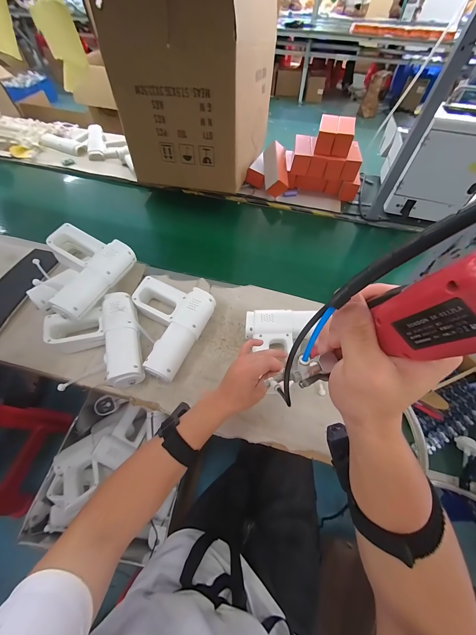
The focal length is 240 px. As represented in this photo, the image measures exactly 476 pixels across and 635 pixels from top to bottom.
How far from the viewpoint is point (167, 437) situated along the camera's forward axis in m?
0.34

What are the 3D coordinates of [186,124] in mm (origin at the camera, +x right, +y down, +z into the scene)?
(-152, -564, 708)

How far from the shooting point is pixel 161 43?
0.59 metres

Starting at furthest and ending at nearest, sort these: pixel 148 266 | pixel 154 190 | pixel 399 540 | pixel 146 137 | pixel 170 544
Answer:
1. pixel 154 190
2. pixel 146 137
3. pixel 148 266
4. pixel 170 544
5. pixel 399 540

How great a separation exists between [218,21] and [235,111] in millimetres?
162

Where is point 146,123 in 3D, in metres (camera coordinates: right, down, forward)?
(-0.277, -0.585, 0.733)

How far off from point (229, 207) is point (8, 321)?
0.82 m

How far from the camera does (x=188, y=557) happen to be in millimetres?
431

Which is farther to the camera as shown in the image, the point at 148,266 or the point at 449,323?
the point at 148,266

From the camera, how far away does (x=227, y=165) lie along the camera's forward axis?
2.507 feet

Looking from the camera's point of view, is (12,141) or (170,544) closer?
(170,544)

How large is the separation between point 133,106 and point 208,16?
29.7 cm

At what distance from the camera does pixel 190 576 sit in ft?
1.36

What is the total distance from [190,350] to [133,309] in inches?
6.23

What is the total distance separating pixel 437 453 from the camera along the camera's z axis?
1.472 ft

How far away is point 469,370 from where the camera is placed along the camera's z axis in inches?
19.12

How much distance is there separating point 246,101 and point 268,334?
0.70 meters

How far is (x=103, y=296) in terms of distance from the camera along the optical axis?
0.56 meters

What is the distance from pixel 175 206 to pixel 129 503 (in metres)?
1.02

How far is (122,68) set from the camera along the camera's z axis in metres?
0.65

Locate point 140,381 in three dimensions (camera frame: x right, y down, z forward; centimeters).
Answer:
(-19.9, 13.2, 49.8)

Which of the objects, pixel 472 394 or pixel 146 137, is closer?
pixel 472 394

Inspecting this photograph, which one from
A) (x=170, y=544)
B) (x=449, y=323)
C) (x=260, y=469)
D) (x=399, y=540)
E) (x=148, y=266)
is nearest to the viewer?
(x=449, y=323)
